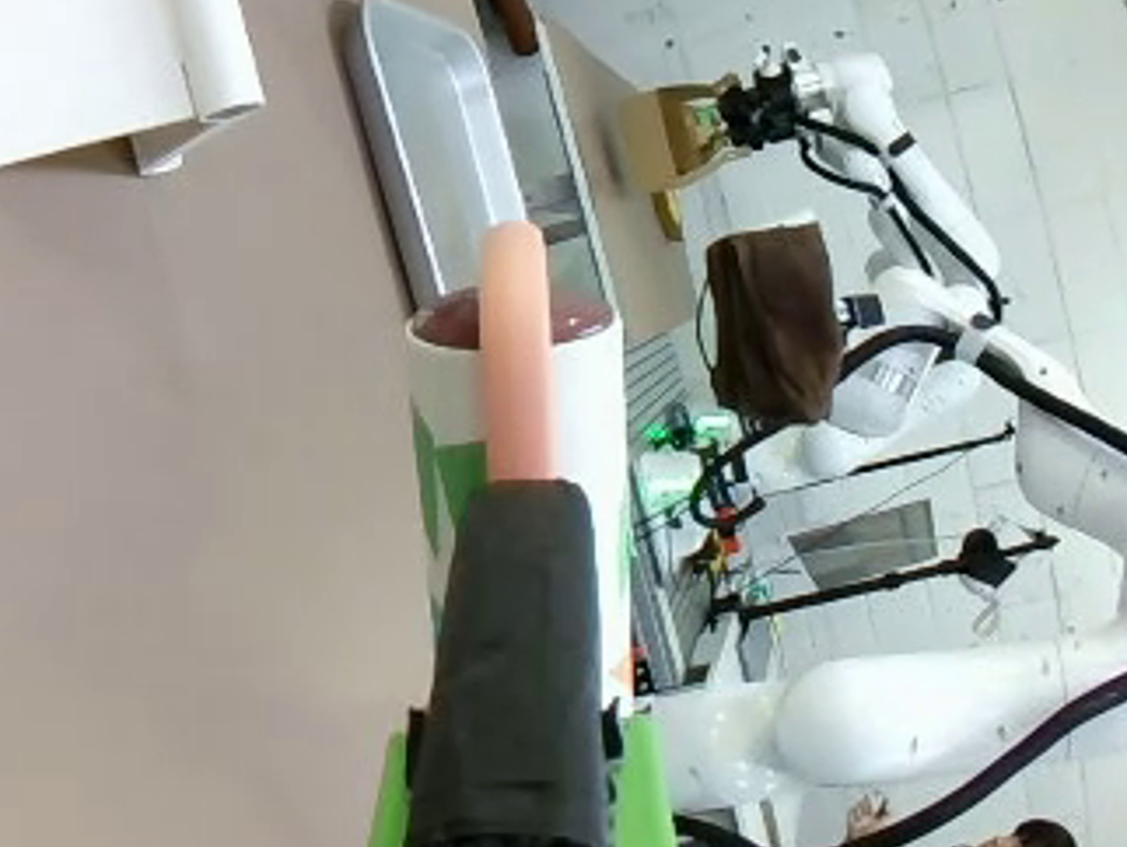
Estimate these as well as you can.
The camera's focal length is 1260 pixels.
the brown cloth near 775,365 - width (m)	0.099
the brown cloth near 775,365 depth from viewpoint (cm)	98.6
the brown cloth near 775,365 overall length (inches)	6.3
